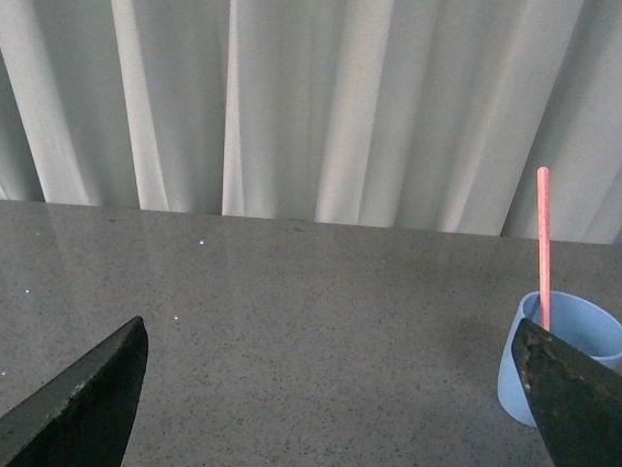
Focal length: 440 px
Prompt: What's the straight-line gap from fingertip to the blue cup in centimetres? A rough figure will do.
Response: 36 cm

